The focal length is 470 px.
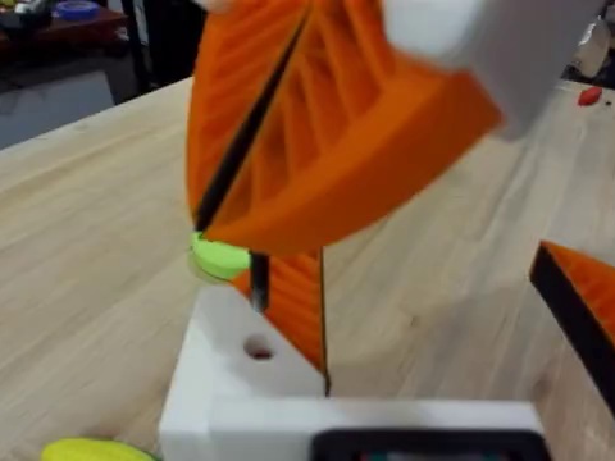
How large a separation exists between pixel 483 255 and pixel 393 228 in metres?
0.092

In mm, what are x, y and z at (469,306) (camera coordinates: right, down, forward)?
(140, 66, 396)

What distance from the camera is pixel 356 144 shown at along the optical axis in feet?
0.294

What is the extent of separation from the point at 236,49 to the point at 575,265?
108 millimetres

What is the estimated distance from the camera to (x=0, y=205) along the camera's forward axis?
49.3 centimetres

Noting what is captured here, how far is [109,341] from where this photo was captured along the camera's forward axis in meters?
0.357

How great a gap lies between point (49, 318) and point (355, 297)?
0.808 feet

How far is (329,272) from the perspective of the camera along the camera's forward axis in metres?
0.424

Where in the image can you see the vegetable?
(89, 450)

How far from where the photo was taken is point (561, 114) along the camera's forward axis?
0.729 m

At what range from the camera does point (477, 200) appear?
0.527 metres

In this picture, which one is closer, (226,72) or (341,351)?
(226,72)

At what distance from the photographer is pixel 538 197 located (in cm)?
53.7

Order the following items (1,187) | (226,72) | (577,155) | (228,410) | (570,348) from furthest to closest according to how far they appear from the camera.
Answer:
(577,155) → (1,187) → (570,348) → (226,72) → (228,410)

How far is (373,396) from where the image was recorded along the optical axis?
0.325 metres

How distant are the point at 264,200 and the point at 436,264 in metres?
0.360

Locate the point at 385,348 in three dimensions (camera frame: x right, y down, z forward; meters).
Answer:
(0.060, 0.092, 0.357)

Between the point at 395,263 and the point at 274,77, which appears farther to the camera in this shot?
the point at 395,263
